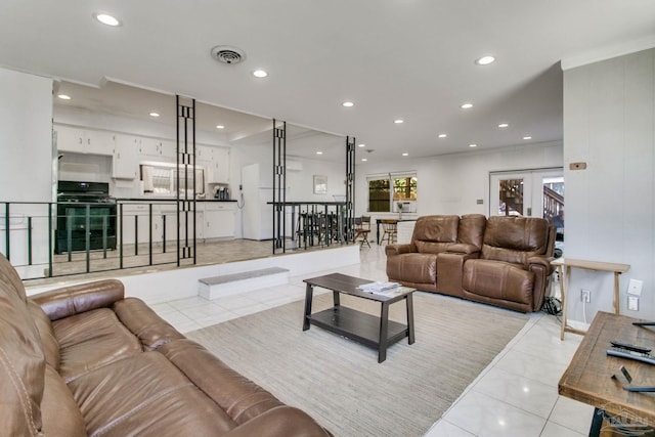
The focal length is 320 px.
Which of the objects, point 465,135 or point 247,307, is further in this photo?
point 465,135

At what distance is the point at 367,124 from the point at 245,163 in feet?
10.9

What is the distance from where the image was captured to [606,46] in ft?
9.18

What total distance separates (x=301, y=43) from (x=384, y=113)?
2.36m

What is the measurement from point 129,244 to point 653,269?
7.38m

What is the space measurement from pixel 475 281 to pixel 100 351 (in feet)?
11.8

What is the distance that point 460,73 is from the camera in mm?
3381

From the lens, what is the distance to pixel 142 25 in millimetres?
2512

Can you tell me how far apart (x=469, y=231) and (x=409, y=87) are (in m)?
2.11

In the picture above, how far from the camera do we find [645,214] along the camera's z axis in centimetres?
269

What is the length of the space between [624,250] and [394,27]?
9.03 feet

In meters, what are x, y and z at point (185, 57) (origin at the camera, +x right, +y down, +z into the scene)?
(-1.36, -1.55, 3.06)

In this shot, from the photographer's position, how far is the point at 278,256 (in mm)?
5102

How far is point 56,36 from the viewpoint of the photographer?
2.70 m

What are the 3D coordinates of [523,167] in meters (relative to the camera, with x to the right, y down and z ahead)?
(4.54, -1.19, 7.36)

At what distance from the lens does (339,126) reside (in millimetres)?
5723

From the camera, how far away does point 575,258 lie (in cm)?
302

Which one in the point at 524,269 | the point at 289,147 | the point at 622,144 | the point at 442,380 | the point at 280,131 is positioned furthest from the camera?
the point at 289,147

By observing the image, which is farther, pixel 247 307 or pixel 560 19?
pixel 247 307

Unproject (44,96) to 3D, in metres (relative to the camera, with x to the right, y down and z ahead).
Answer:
(-3.15, -1.36, 3.53)

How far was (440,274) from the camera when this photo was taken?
407 cm

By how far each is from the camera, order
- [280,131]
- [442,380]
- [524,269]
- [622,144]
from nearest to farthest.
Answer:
[442,380] → [622,144] → [524,269] → [280,131]
